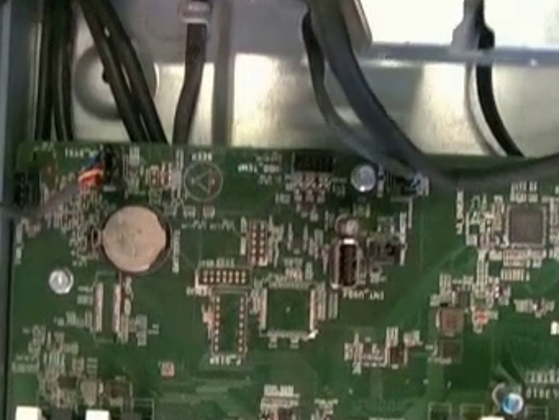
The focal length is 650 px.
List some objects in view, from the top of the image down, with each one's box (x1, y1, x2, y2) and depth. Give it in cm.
black cable: [302, 13, 416, 179], 15.3 cm
black cable: [470, 25, 525, 158], 20.9 cm

